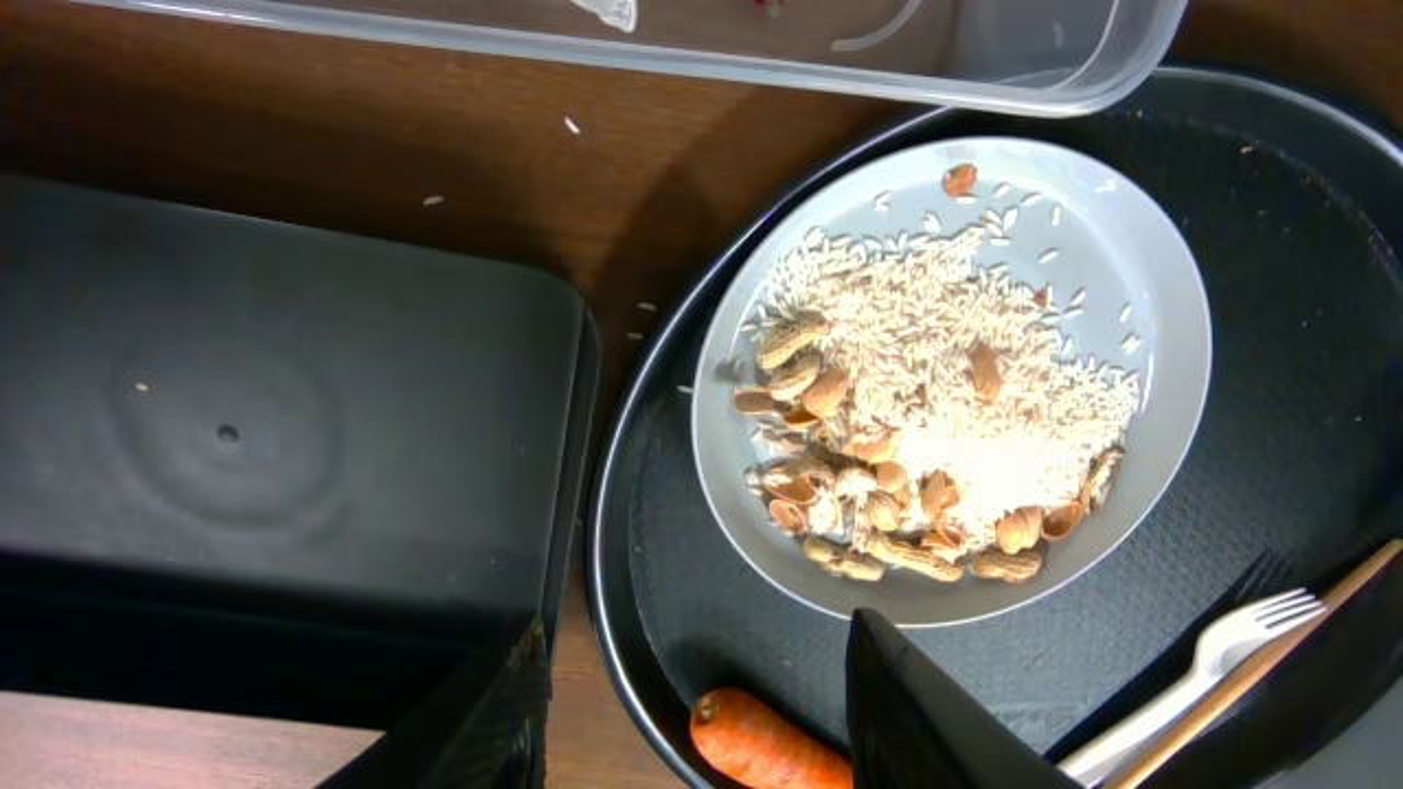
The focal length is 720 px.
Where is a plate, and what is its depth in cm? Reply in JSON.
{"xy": [1088, 218], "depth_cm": 24.3}
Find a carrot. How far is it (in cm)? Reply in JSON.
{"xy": [748, 741], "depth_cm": 29.6}
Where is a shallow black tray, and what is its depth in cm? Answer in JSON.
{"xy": [1274, 176], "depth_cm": 25.0}
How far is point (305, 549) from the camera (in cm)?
28.7
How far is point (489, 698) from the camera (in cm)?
7.1
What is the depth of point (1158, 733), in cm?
32.6
